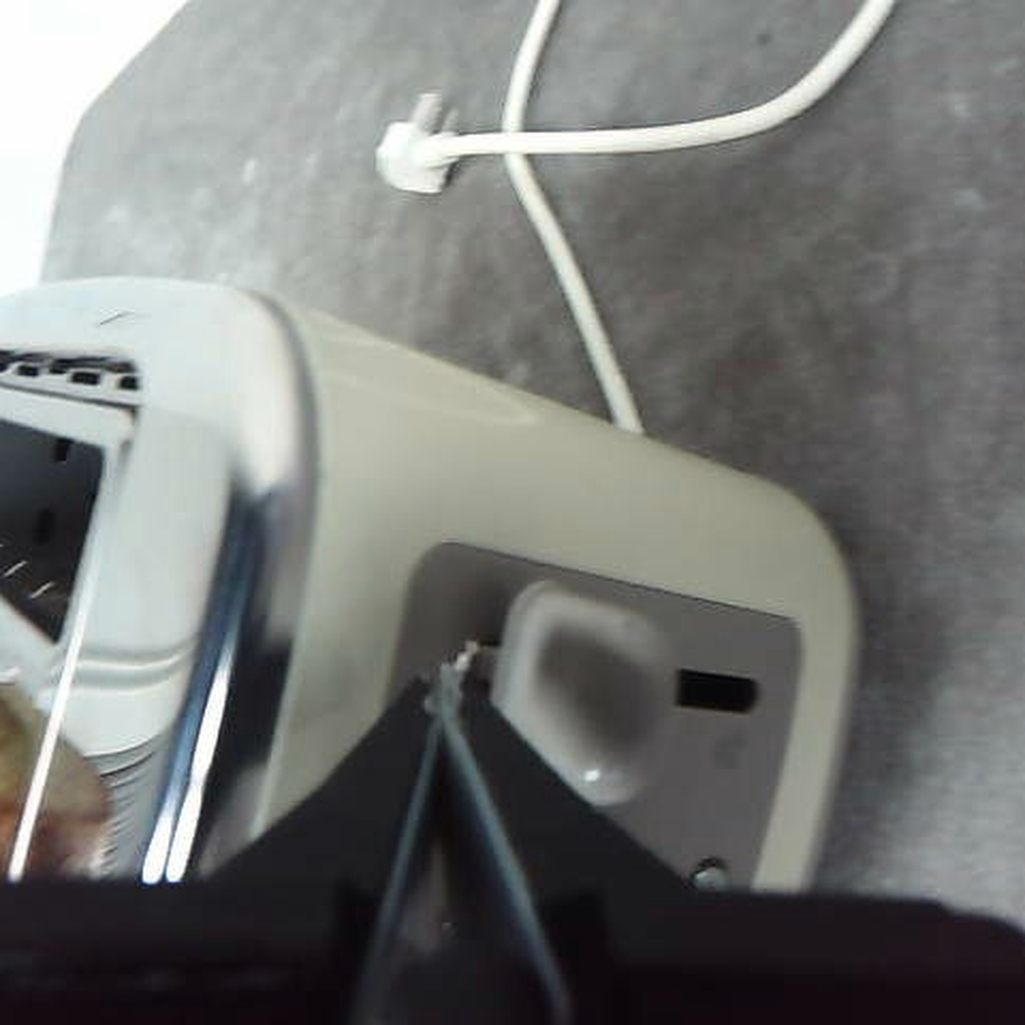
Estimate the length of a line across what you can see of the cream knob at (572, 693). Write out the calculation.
True size ~ 2.7 cm
Edges: (494, 667), (666, 725)
Size in the image = sqrt((666 - 494)**2 + (725 - 667)**2) = 182 px
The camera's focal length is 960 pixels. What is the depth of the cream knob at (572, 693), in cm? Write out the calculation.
Distance from the camera = focal length * true size / size in the image = 960 * 2.7 / 182 = 14.2 cm
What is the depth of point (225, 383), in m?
0.146
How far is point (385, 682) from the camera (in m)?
0.143
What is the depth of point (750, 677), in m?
0.198
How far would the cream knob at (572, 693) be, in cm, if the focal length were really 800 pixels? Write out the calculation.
Distance from the camera = focal length * true size / size in the image = 800 * 2.7 / 182 = 11.9 cm
